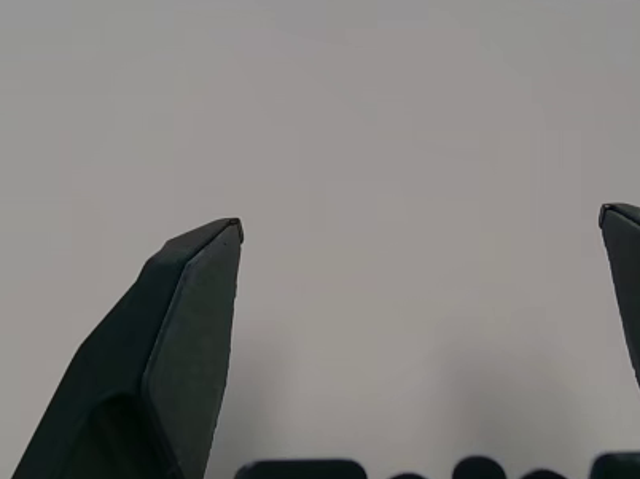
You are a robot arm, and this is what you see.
Input: Where along the depth axis is the surface at (597,290), counting from the camera (centimetres)? Just the number.
Output: 20.1
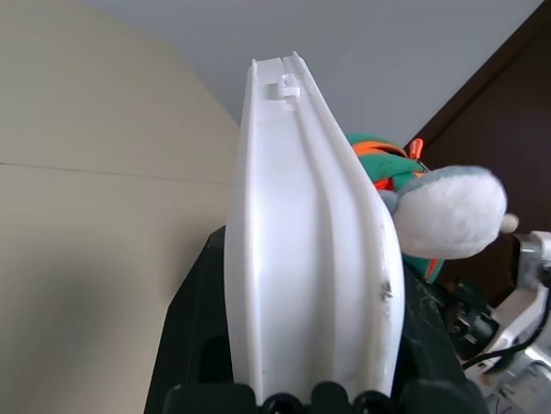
Input: Where along the depth axis is the surface at (319,229), counting from the camera (centimetres)? Just the number.
Output: 8.1
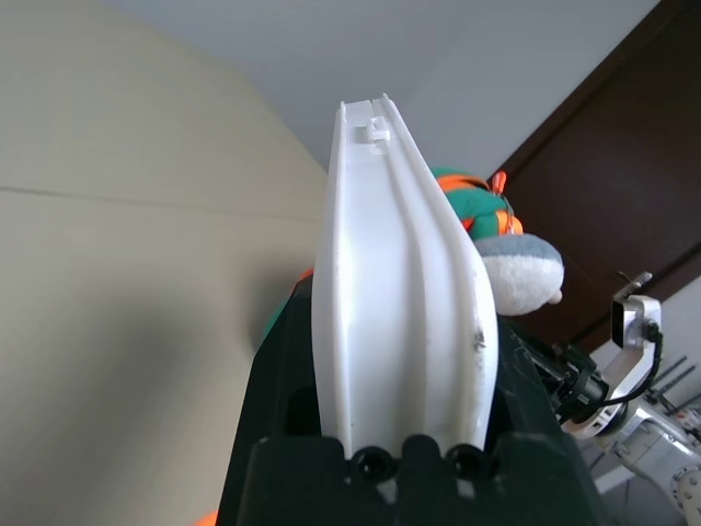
Input: Where along the depth axis is the surface at (190,63), counting from the camera (centimetres)? Just the number.
Output: 84.7
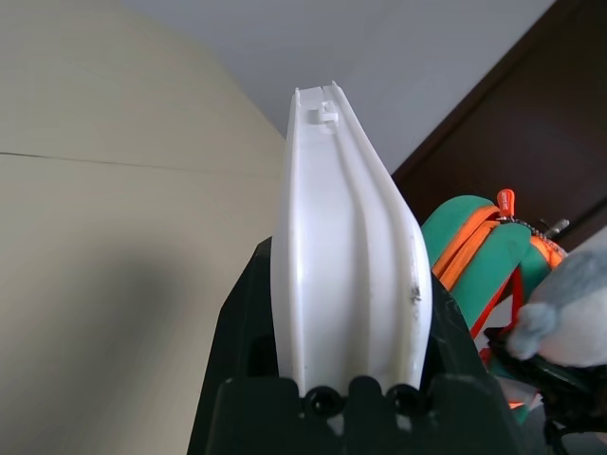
Input: Where along the depth axis is the surface at (19,195), counting from the camera (centimetres)? Just the number.
Output: 30.1
